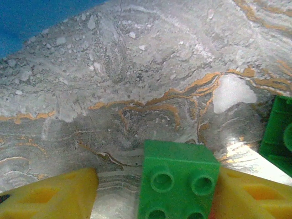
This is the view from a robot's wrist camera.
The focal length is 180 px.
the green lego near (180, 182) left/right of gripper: right
